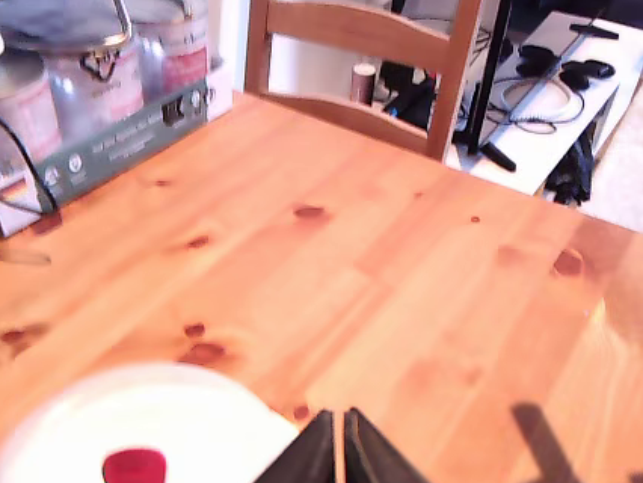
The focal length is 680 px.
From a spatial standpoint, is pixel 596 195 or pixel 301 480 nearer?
pixel 301 480

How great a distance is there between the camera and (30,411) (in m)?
0.44

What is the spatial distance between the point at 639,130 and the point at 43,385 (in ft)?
7.64

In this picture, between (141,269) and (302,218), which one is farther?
(302,218)

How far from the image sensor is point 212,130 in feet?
2.46

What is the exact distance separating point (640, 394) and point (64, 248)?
46.6 cm

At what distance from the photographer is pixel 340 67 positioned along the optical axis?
1.41 meters

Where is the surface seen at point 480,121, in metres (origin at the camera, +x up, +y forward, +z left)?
(0.236, 1.369, -0.314)

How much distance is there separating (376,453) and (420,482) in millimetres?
11

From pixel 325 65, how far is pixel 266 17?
0.34 meters

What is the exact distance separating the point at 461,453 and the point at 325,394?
99mm

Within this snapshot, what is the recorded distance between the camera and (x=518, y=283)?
57.3cm

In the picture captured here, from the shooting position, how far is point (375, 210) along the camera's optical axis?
0.65 m

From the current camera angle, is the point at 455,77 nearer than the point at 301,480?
No

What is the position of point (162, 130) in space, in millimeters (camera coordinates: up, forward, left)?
(112, 702, 161)

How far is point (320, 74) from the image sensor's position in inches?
52.74

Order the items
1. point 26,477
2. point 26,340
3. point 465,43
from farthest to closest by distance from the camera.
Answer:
point 465,43
point 26,340
point 26,477

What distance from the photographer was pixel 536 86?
5.508ft

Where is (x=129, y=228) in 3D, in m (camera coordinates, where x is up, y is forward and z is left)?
(0.011, 0.604, 0.169)

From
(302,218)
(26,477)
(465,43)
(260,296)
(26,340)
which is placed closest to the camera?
(26,477)

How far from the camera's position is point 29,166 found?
0.57 meters

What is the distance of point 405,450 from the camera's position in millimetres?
434

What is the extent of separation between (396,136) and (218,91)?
11.75 inches
